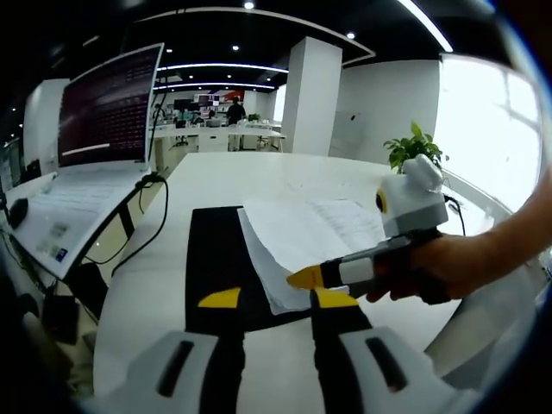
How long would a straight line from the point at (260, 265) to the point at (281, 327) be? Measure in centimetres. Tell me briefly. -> Around 11.5 cm.
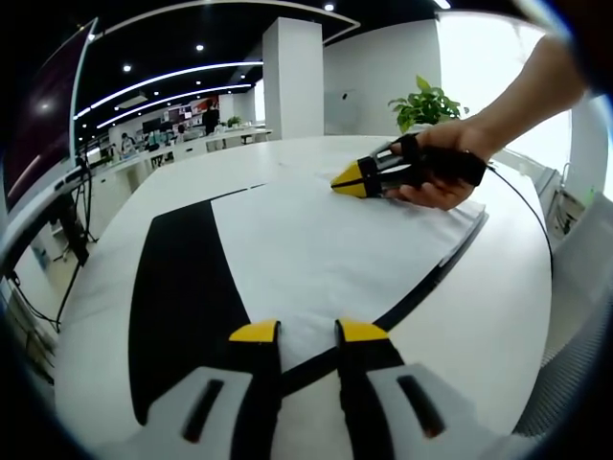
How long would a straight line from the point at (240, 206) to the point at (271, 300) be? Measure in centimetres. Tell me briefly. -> Around 18.0 cm.
